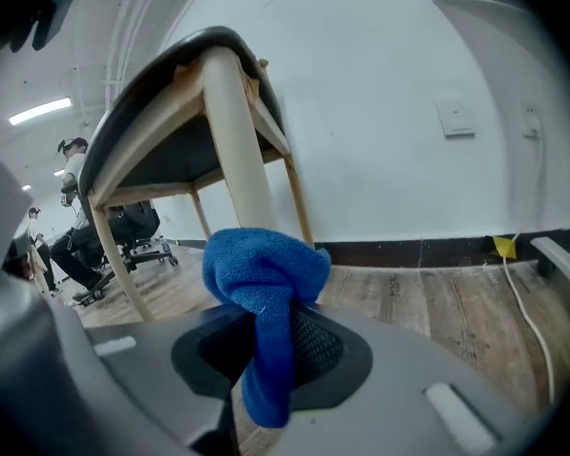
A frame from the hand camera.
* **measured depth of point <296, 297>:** 3.5 inches.
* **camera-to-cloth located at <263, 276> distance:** 3.2 inches.
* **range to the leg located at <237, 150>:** 3.9 inches.
